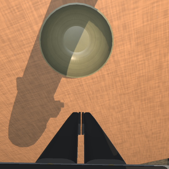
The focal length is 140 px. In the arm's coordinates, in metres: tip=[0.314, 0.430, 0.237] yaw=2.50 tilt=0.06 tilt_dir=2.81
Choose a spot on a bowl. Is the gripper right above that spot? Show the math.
Bowl: pixel (76, 40)
Going straight down, the gripper lands at: (76, 41)
Error right in the picture ≈ -0.001 m
Error up in the picture ≈ 0.003 m
Picture right, in the arm's axes = (cos(yaw), sin(yaw)) = (cos(2.50), sin(2.50)) = (-0.801, 0.598)
Picture up, in the arm's axes = (-sin(yaw), cos(yaw)) = (-0.598, -0.801)
Move = error right * picture right + error up * picture up = -0.001 * (-0.801, 0.598) + 0.003 * (-0.598, -0.801) = (-0.001, -0.003) m
New position = tip + move = (0.314, 0.430) + (-0.001, -0.003) = (0.313, 0.427) m
Length of the move = sqrt((-0.001)^2 + (-0.003)^2) = 0.003 m
Lined up (within 0.02 m)? 0.003 < 0.02, so yes
